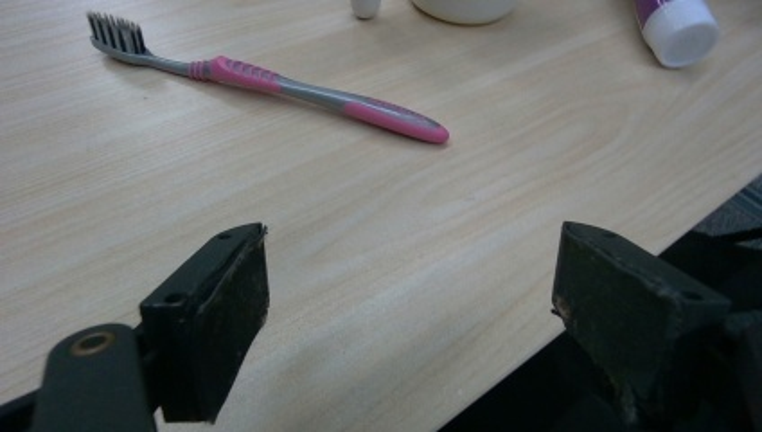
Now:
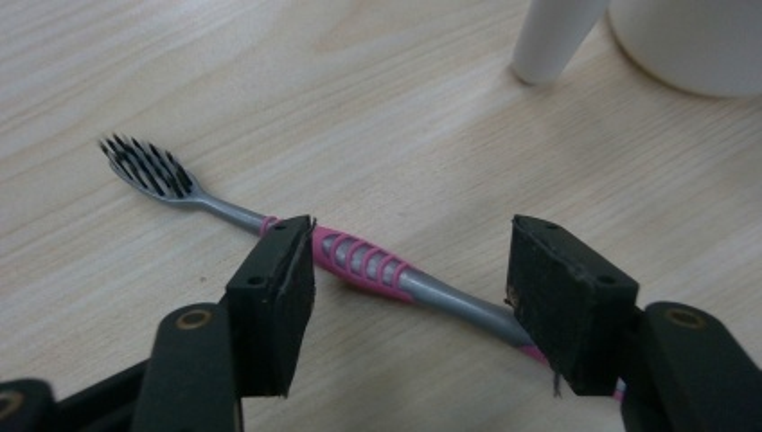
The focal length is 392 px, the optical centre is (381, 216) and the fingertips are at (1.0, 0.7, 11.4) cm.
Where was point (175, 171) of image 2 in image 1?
[135, 32]
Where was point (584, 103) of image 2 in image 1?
[394, 27]
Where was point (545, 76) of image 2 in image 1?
[369, 8]
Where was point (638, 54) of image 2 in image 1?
[426, 7]
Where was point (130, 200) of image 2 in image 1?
[100, 64]
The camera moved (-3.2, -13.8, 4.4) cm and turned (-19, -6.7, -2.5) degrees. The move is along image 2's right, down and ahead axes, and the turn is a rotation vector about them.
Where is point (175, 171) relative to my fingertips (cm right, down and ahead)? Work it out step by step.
Same point in image 1: (135, 32)
Lens distortion: small
Corrected for the turn = (135, 32) rotated by (19, 6.7, 2.5) degrees = (156, -154)
Parallax in y = -154 − 171 = -325 px
Pixels from centre = -154 − 216 = -370 px
Depth = (focal length × move down − pixels from centre × move ahead) / parallax = (392 × (-13.8) − (-370) × 4.4) / (-325) = (-5409.6 − (-1628)) / (-325) = -3781.6 / (-325) = 11.6 cm
Right of the camera = (x − centre x) × depth / focal length = (175 − 381) × 11.6 / 392 = -6.1 cm
Down from the camera = (y − centre y) × depth / focal length = (171 − 216) × 11.6 / 392 = -1.3 cm
Offset = (right, down, depth) − fingertips = (-6.1, -1.3, 11.6) − (1.0, 0.7, 11.4) = (-7.1, -2.0, 0.2) cm
If I closed now, would that point be between the fingertips? no
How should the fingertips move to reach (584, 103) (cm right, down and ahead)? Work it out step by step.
Same point in image 1: (394, 27)
Lens distortion: small
Corrected for the turn = (394, 27) rotated by (19, 6.7, 2.5) degrees = (465, -175)
Parallax in y = -175 − 103 = -278 px
Pixels from centre = -175 − 216 = -391 px
Depth = (focal length × move down − pixels from centre × move ahead) / parallax = (392 × (-13.8) − (-391) × 4.4) / (-278) = (-5409.6 − (-1720.4)) / (-278) = -3689.2 / (-278) = 13.3 cm
Right of the camera = (x − centre x) × depth / focal length = (584 − 381) × 13.3 / 392 = 6.9 cm
Down from the camera = (y − centre y) × depth / focal length = (103 − 216) × 13.3 / 392 = -3.8 cm
Offset = (right, down, depth) − fingertips = (6.9, -3.8, 13.3) − (1.0, 0.7, 11.4) = (5.9, -4.5, 1.9) cm
If I closed now, would that point be between the fingertips? no
